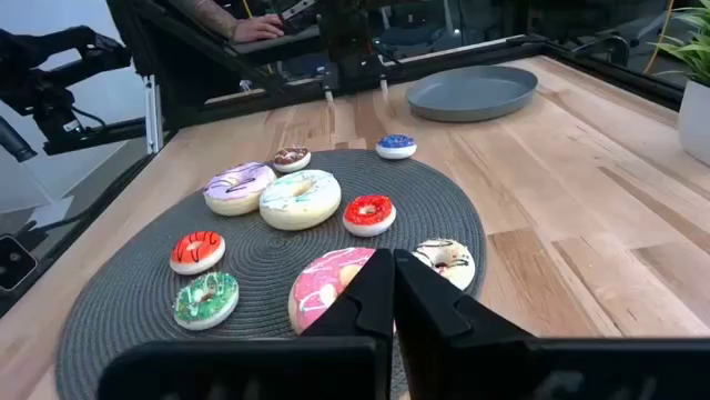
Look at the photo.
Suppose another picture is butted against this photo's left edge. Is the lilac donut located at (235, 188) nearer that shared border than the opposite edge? Yes.
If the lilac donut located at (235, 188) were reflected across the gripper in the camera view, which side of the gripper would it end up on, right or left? Right.
